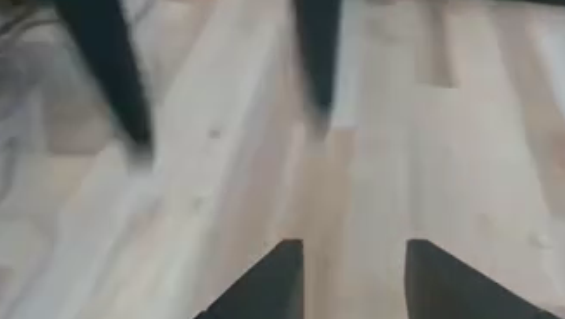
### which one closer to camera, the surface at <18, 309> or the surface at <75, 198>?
The surface at <18, 309>.

